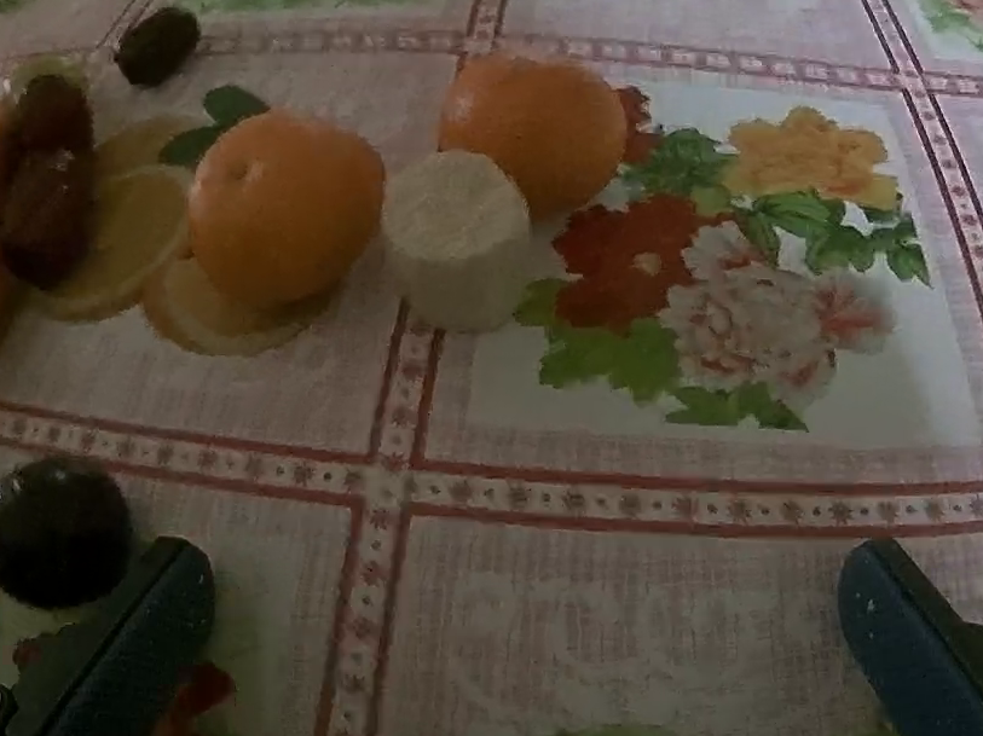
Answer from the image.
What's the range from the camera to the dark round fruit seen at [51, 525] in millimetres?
approx. 98 millimetres
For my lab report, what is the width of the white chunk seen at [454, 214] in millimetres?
approx. 24 millimetres
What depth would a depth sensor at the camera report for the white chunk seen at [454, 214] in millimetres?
approx. 121 millimetres
